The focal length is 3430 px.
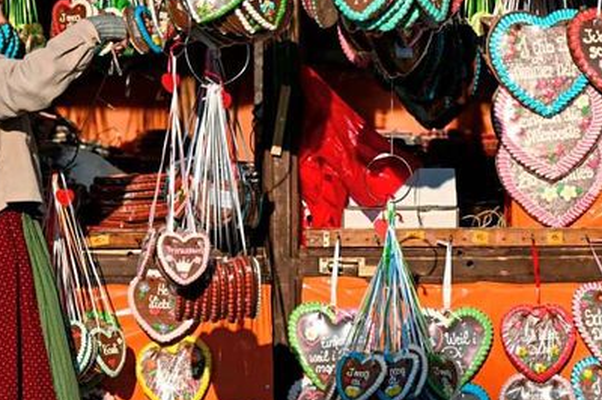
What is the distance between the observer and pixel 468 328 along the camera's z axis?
9862mm

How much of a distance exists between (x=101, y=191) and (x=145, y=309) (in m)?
0.52

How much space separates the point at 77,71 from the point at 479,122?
11.2 feet

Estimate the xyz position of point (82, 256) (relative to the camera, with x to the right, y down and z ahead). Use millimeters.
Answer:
(-621, 160, 9723)

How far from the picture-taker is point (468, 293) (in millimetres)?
9919

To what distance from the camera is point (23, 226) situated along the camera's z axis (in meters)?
8.81

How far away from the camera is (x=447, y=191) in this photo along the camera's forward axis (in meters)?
10.3

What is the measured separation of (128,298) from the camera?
32.1ft

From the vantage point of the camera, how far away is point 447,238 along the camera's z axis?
389 inches

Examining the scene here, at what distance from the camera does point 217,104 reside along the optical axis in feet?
31.7

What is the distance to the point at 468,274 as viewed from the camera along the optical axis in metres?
9.91

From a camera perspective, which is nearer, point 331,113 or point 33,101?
point 33,101

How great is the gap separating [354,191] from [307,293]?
507mm

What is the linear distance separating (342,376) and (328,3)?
102cm

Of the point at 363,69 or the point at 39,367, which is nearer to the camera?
the point at 39,367

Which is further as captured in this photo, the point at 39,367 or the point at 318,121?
the point at 318,121

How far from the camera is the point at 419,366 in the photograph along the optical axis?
9354 mm

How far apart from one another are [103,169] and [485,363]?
144 cm

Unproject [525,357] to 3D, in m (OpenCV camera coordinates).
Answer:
(0.65, 0.45, 9.88)

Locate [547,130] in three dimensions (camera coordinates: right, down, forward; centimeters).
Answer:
(72, -20, 1003)

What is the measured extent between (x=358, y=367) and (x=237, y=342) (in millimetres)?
561
